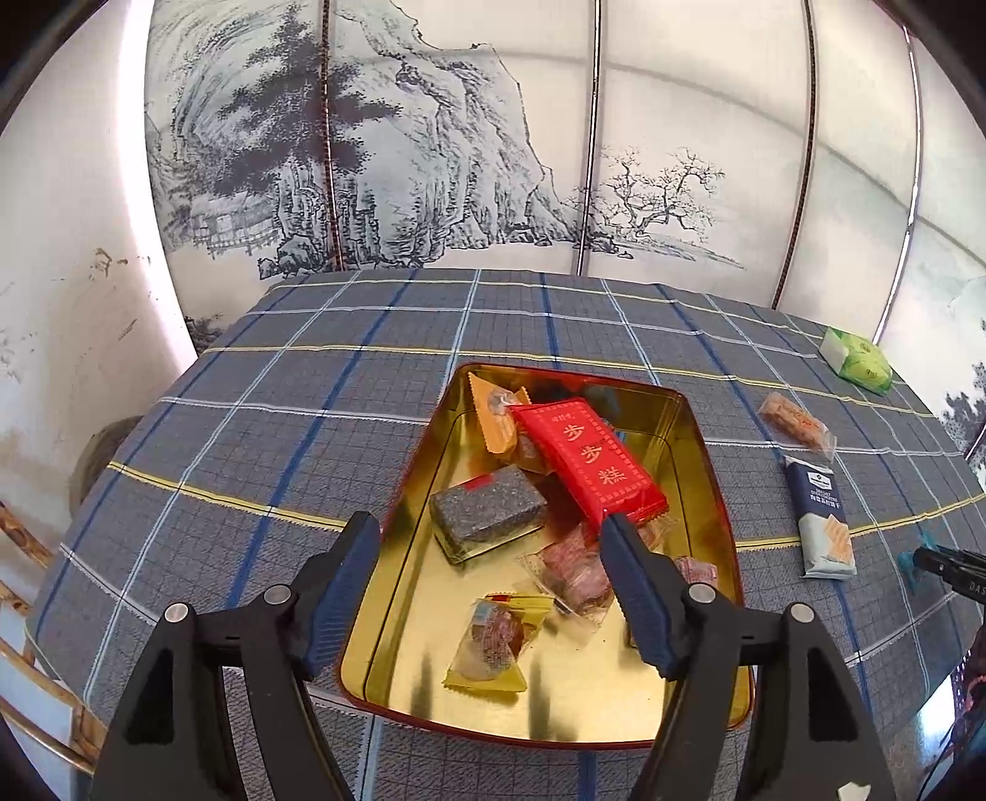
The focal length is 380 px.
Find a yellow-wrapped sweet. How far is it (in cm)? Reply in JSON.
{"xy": [493, 641], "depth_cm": 15.3}
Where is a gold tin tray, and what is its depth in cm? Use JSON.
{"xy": [708, 467], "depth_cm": 20.8}
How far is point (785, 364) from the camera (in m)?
0.423
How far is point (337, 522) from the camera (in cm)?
22.8
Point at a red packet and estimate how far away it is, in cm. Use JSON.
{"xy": [591, 463], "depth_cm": 22.3}
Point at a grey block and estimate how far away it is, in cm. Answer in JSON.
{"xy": [486, 517], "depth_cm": 20.4}
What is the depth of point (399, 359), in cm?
38.0
